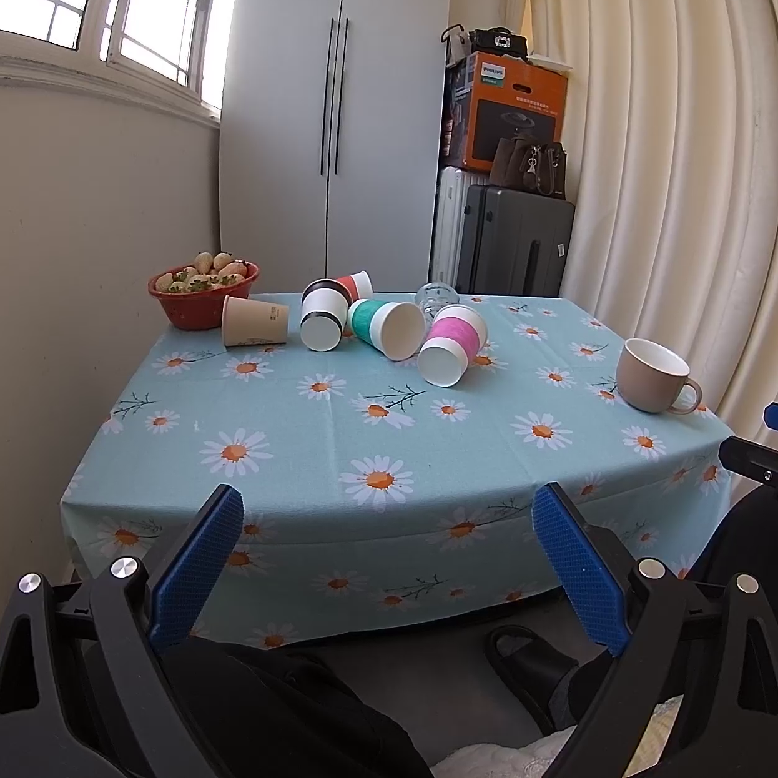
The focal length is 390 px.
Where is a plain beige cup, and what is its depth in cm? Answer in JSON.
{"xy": [253, 331], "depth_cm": 48.0}
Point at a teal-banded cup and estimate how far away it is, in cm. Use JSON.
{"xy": [387, 327], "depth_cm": 46.6}
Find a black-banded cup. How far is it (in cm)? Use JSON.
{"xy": [322, 315], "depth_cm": 47.9}
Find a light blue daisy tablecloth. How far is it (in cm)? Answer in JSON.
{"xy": [326, 441], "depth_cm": 35.2}
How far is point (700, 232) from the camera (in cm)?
77.7
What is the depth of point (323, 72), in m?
1.274
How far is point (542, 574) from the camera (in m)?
0.419
